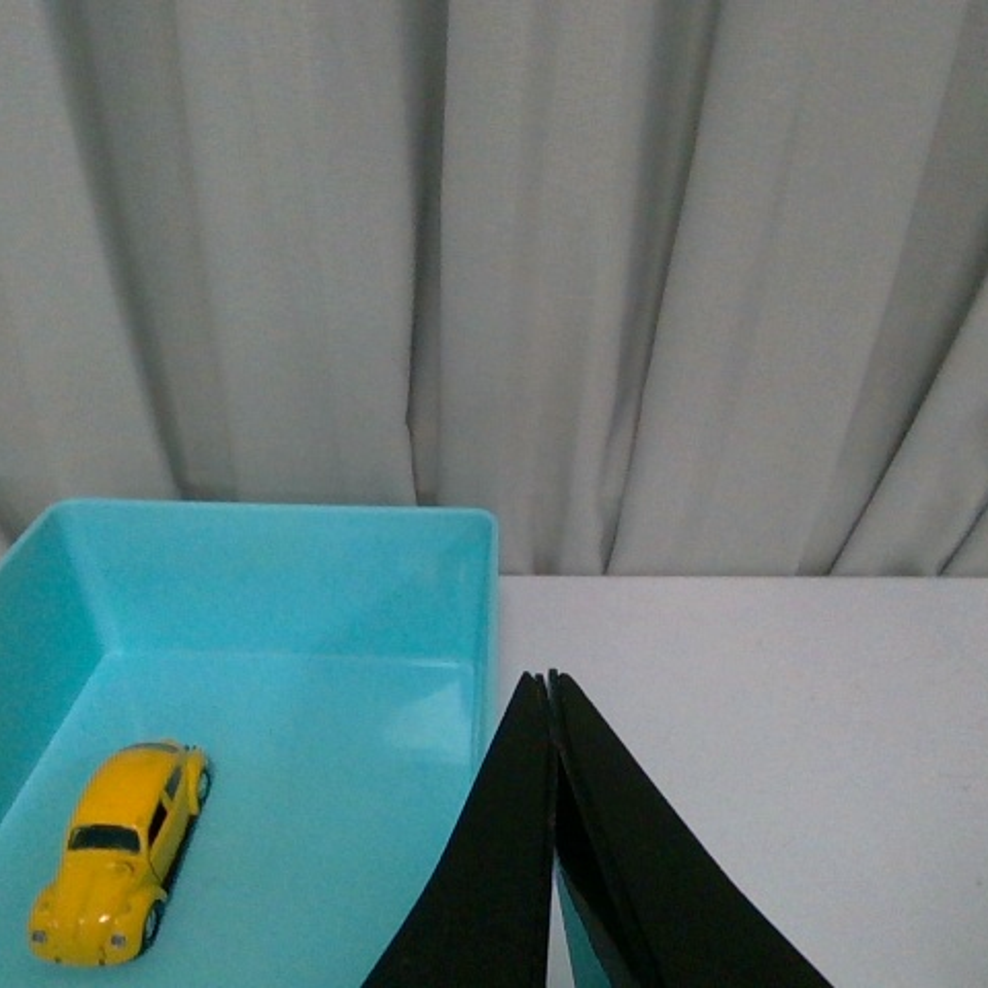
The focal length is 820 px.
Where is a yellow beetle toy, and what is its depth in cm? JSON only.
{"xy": [124, 857], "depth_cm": 32.9}
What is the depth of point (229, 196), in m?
0.40
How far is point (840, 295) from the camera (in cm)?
43.4
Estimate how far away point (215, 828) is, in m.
0.38
